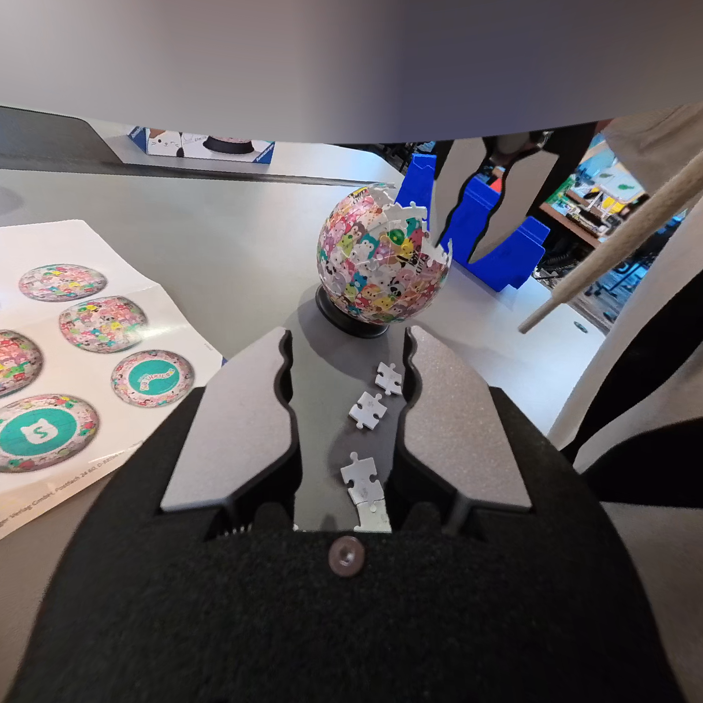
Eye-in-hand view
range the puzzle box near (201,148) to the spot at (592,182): 3.058 m
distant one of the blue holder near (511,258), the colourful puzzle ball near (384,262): The blue holder
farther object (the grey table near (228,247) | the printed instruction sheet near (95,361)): The grey table
